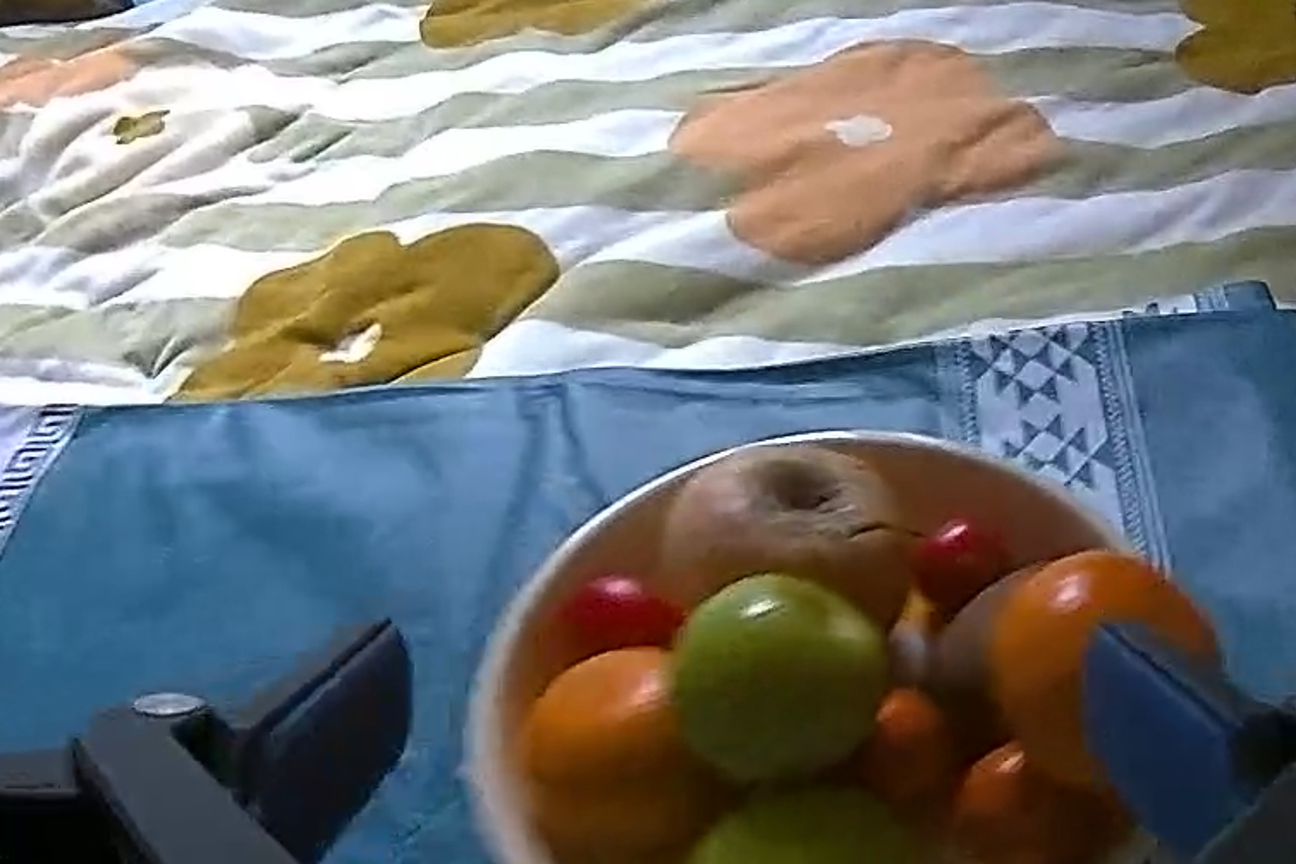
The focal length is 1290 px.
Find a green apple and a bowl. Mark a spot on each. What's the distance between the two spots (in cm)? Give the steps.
Green apple: pixel (782, 674), depth ≈ 29.7 cm
Bowl: pixel (502, 773), depth ≈ 33.6 cm
Gap in the image plane ≈ 8.6 cm
Depth gap = 33.6 − 29.7 = 3.9 cm
Distance = √(gap in the image plane² + depth gap²) = √(8.6² + 3.9²) = 9.4 cm
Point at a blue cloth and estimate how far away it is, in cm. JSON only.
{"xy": [310, 516], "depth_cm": 47.4}
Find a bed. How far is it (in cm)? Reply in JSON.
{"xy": [550, 103], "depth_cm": 107.2}
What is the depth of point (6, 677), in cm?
42.3
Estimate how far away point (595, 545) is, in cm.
39.8
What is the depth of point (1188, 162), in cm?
87.4
